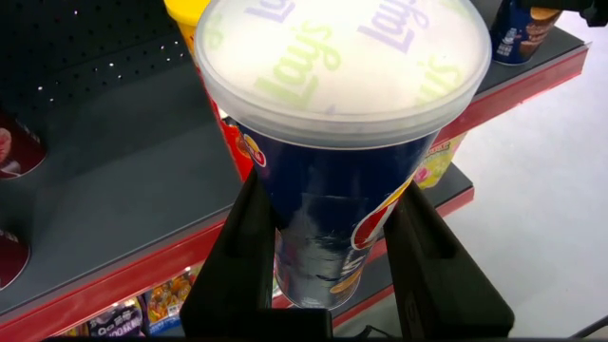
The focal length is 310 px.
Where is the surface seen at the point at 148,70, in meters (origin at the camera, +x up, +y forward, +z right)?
(0.169, 0.492, -0.244)

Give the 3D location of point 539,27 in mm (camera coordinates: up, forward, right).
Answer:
(193, 395, 306)

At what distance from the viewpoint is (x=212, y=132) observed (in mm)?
416

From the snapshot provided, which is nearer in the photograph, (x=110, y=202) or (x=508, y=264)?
(x=110, y=202)

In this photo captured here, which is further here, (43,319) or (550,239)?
(550,239)

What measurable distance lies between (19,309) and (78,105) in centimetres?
29.8

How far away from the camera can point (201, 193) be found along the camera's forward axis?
0.36 metres

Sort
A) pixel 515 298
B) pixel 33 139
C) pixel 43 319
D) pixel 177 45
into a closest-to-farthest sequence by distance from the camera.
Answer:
pixel 43 319
pixel 33 139
pixel 177 45
pixel 515 298

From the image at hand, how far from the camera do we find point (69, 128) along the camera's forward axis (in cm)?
44.2

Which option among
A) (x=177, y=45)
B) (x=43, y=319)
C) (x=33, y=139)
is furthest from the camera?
(x=177, y=45)

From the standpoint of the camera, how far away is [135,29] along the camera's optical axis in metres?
0.45

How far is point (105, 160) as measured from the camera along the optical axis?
40.3cm

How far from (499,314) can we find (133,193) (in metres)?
0.39

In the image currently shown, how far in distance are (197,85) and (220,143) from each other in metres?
0.13

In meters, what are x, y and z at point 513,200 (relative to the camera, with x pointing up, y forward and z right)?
(-0.112, 1.412, 0.972)

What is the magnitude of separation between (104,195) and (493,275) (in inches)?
54.54

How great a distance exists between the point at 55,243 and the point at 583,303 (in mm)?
1650

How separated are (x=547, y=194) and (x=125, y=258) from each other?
172.7cm

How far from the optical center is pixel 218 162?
15.07 inches

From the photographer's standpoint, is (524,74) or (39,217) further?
(524,74)

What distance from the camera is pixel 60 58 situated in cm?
43.0

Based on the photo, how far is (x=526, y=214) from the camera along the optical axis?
1.38 meters

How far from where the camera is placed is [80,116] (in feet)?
1.50
